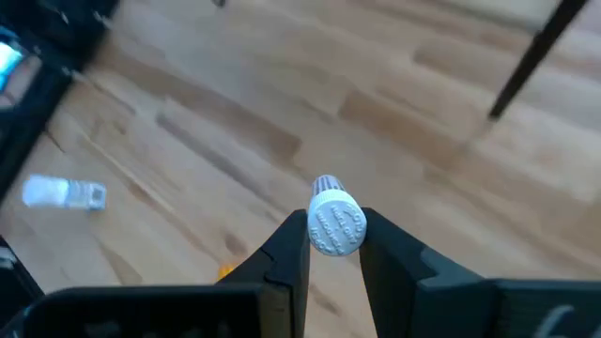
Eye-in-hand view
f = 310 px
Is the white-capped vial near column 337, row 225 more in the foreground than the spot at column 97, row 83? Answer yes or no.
Yes.
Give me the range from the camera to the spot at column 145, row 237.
415 mm.
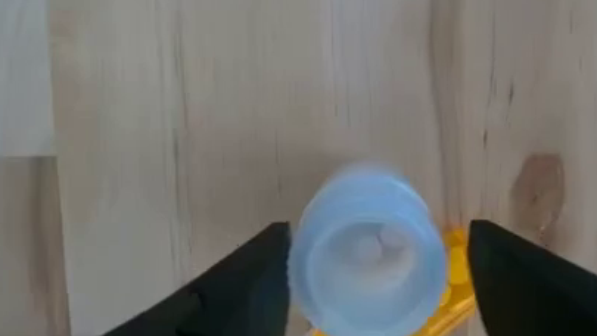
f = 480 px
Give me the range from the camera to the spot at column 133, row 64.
152 mm.
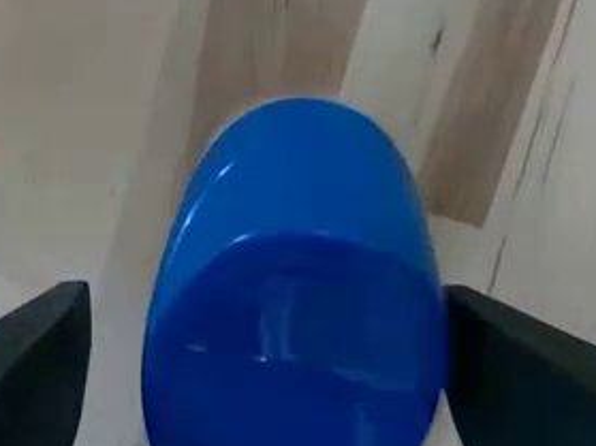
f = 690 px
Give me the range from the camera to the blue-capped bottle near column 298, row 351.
89 mm.
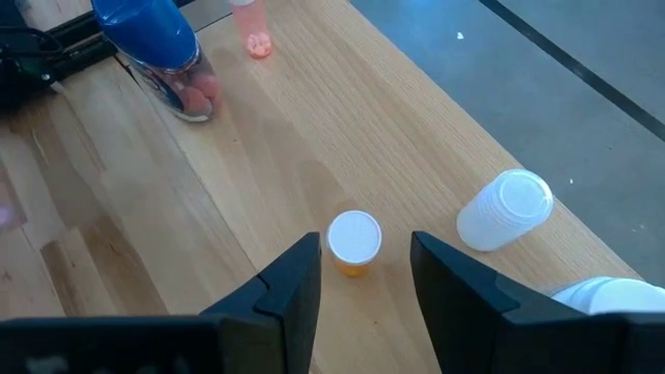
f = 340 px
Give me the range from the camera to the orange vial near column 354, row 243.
163 mm.
